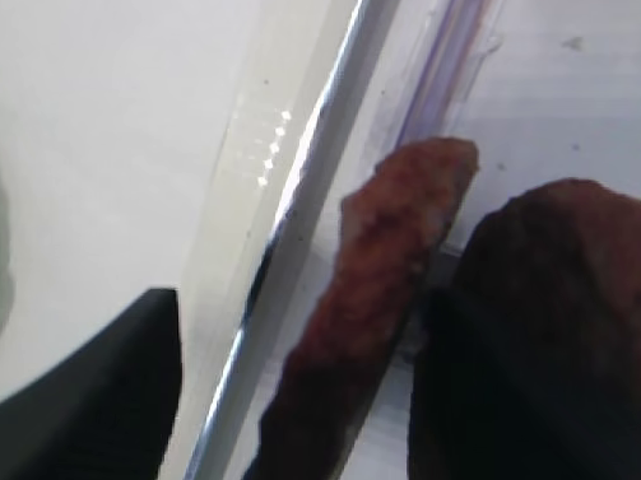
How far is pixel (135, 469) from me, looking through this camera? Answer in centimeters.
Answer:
Close to 8.7 centimeters.
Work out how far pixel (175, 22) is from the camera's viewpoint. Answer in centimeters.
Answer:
Its depth is about 17.1 centimeters.
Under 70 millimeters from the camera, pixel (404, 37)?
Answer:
No.
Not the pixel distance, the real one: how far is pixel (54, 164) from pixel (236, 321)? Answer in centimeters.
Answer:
I get 7.0 centimeters.
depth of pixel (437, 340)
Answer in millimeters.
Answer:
That's 106 millimeters.
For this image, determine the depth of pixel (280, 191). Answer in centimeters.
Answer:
It's about 17.7 centimeters away.
